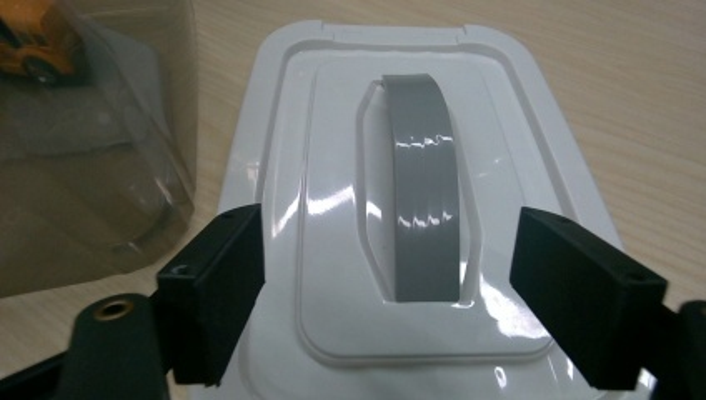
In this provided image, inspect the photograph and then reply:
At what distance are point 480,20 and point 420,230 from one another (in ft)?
0.655

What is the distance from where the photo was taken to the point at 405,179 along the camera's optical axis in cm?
13.9

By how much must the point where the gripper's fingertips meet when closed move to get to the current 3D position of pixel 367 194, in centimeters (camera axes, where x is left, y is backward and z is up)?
(0.2, -5.0, 0.9)

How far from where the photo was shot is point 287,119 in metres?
0.190

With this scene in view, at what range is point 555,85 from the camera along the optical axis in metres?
0.224

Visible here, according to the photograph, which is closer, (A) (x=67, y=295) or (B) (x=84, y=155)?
(A) (x=67, y=295)

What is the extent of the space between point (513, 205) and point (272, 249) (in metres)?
0.109

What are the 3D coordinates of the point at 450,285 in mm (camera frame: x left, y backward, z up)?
(-37, -136, -32)

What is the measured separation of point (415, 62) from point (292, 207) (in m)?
0.124

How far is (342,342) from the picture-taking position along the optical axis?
12.7cm

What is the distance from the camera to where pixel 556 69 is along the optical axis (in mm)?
233

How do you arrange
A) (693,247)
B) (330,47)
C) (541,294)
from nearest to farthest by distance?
(541,294)
(693,247)
(330,47)

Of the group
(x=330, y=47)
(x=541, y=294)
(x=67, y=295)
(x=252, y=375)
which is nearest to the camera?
(x=541, y=294)

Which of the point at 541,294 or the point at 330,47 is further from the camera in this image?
the point at 330,47

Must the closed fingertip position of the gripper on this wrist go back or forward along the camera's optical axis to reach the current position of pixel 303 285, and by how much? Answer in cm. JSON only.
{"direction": "forward", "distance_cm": 2.5}

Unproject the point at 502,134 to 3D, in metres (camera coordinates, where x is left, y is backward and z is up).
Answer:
(-0.078, -0.189, 0.034)

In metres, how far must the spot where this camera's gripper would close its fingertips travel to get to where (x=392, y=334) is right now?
0.045

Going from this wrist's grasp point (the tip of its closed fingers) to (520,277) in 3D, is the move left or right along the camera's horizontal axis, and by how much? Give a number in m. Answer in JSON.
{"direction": "right", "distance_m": 0.034}

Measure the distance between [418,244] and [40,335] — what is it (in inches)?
5.80

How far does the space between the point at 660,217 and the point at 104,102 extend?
29.3 centimetres

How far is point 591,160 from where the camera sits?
192 millimetres

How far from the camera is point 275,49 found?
215 millimetres

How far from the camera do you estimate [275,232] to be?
153 millimetres

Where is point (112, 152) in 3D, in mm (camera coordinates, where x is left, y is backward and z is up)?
(120, -179, 24)

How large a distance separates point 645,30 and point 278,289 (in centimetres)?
31.3

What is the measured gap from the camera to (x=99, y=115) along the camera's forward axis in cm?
19.1

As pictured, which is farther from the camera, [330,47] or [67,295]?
[330,47]
